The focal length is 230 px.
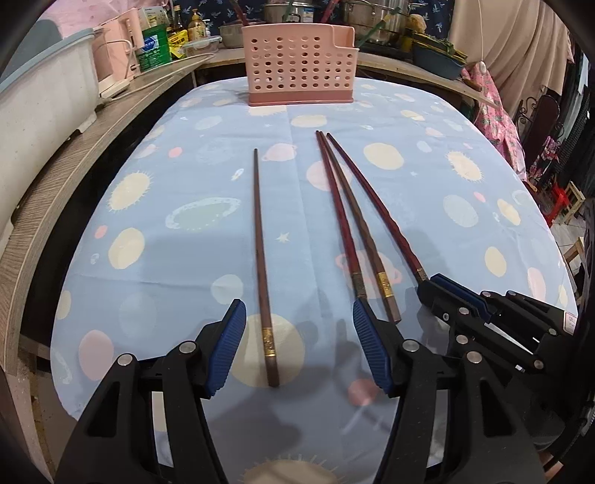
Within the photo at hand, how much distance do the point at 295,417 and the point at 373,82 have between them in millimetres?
635

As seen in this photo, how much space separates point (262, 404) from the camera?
0.117 m

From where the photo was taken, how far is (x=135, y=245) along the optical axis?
181 millimetres

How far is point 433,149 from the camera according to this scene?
27.2 centimetres

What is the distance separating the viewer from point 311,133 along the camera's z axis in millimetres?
277

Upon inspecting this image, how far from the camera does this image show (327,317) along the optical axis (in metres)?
0.152

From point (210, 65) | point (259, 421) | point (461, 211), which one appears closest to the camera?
point (259, 421)

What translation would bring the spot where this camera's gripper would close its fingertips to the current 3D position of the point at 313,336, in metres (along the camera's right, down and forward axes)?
(0.010, 0.029, 0.013)

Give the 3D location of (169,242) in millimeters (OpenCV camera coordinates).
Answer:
(-116, 1, 184)

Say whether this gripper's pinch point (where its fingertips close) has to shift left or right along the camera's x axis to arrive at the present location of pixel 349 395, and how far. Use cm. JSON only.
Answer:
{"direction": "right", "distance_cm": 3.3}

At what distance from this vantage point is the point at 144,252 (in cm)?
17.7

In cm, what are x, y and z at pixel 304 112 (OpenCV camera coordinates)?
(0.9, -19.9, 31.5)

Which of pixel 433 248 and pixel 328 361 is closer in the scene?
pixel 328 361

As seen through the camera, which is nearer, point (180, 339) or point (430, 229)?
point (180, 339)

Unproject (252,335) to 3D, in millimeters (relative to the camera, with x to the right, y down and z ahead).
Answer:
(-31, 63, 144)

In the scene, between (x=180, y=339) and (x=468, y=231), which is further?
(x=468, y=231)

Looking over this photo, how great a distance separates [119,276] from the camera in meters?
0.163

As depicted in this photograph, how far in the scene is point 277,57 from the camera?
0.270 metres

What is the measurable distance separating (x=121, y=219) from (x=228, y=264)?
15.1 centimetres

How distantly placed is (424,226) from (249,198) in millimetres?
170

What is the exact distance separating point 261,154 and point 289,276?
15.6 centimetres

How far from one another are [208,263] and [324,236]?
9.7 centimetres

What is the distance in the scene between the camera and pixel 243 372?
0.129 meters

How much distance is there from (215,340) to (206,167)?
214 mm

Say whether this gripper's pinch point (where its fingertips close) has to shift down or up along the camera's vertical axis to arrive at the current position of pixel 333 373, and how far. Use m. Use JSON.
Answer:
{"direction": "down", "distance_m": 0.051}

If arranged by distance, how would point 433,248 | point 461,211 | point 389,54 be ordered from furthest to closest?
1. point 389,54
2. point 461,211
3. point 433,248

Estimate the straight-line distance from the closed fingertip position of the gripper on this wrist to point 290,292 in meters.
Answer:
0.032
